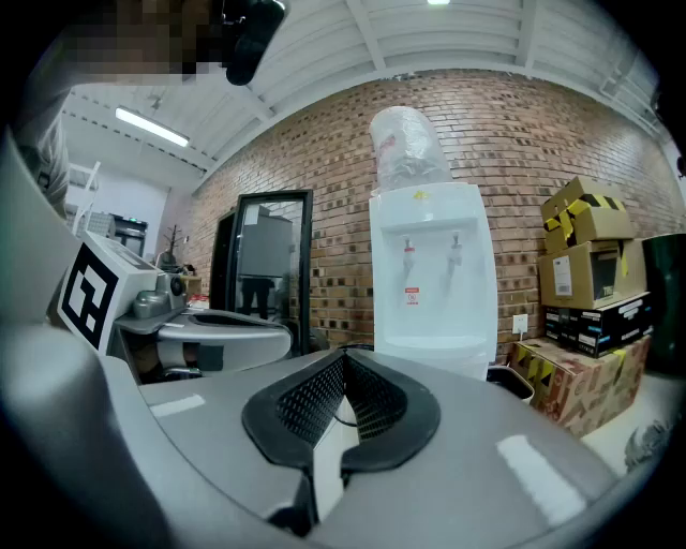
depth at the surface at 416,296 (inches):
15.0
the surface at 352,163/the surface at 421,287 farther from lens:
surface at 352,163
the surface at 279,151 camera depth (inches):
49.2
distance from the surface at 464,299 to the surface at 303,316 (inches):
21.4
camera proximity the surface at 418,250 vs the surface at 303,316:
surface at 418,250
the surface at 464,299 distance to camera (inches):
13.1
